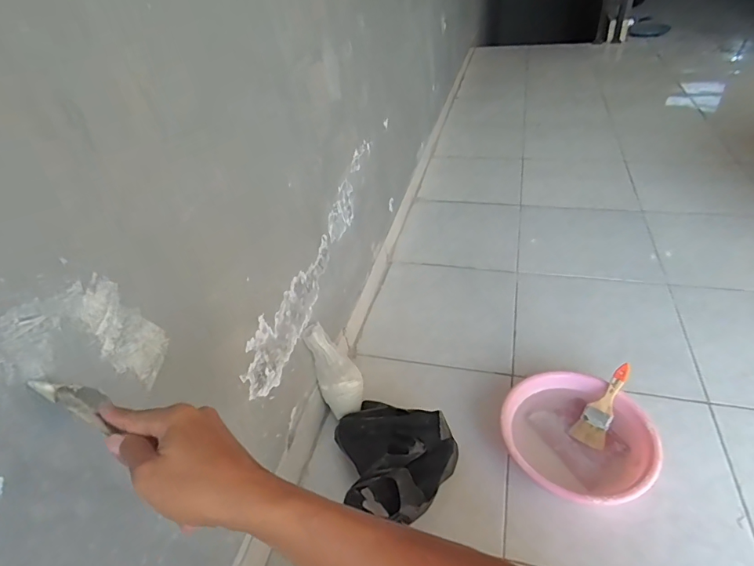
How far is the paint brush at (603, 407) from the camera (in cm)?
90.1
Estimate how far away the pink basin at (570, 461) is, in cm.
87.9
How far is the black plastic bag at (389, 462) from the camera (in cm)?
84.9
